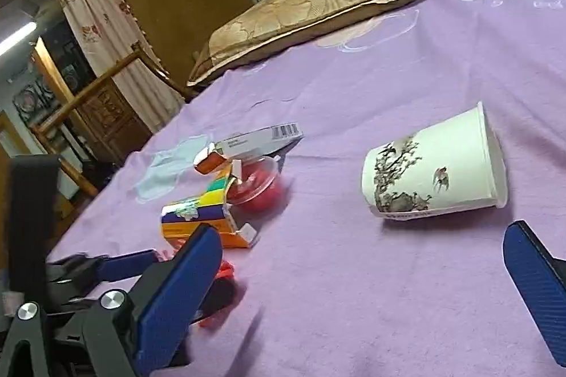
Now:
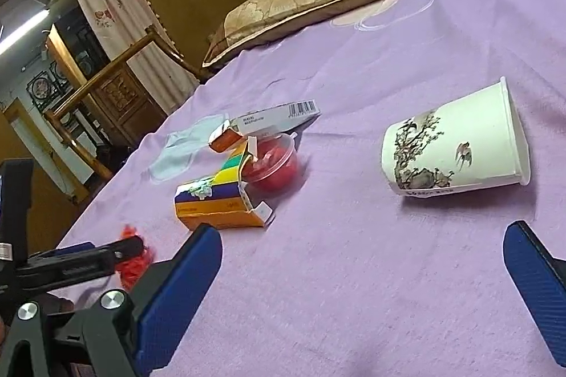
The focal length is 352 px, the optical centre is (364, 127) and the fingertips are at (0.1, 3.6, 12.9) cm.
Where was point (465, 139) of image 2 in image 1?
[443, 164]
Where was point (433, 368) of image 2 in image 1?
out of view
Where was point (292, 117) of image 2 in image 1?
[276, 140]
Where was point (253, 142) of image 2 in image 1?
[237, 165]
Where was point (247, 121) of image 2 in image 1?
[232, 144]
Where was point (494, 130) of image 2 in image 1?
[471, 155]
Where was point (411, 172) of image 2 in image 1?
[390, 196]
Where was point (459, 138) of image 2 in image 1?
[437, 163]
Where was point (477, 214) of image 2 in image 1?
[455, 236]
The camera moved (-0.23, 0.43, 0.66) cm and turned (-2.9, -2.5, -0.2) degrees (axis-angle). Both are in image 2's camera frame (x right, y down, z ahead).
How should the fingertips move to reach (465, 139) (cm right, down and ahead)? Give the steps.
Match in image 1: (443, 164)
Lens distortion: small
Corrected for the turn = (443, 164) rotated by (2.9, 2.5, 0.2) degrees = (459, 147)
Parallax in y = 147 − 139 = 8 px, too small to triangulate
Depth by eye ≈ 18.4 cm
Right of the camera ≈ 5.5 cm
Down from the camera ≈ 0.6 cm
Offset = (right, down, depth) − fingertips = (5.5, 0.6, 18.4) − (0.1, 3.6, 12.9) = (5.4, -3.0, 5.5) cm
If I closed now, would that point be between the fingertips? no
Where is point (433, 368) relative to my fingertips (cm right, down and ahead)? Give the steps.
Match in image 1: out of view, so can't triangulate
Depth by eye ≈ 12.8 cm
Right of the camera ≈ 3.1 cm
Down from the camera ≈ 10.7 cm
Offset = (right, down, depth) − fingertips = (3.1, 10.7, 12.8) − (0.1, 3.6, 12.9) = (3.0, 7.1, -0.1) cm
If I closed now, would that point be between the fingertips? no
